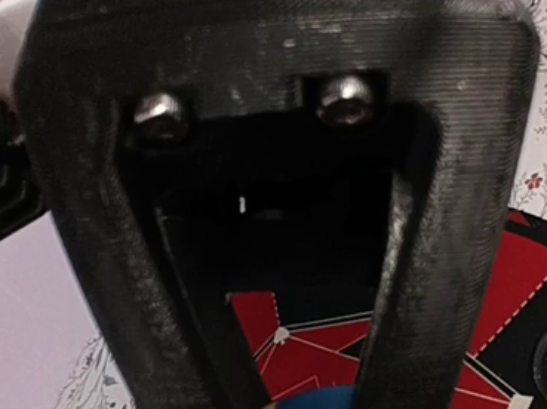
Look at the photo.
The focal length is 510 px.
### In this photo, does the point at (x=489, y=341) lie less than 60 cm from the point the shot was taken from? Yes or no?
yes

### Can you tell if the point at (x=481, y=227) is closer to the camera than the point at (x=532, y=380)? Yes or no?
yes

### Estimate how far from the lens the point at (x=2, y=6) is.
8.7 cm

